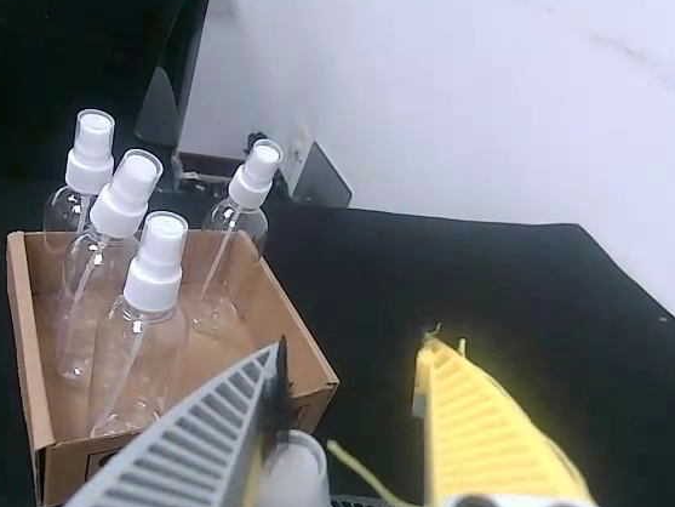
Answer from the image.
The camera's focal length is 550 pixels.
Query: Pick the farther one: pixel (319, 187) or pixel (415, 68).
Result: pixel (319, 187)
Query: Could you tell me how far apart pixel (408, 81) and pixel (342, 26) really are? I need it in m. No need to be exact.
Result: 0.3
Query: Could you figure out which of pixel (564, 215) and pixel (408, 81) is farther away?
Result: pixel (408, 81)
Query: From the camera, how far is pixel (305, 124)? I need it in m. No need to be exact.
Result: 1.6
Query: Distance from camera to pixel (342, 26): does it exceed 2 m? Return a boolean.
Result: false
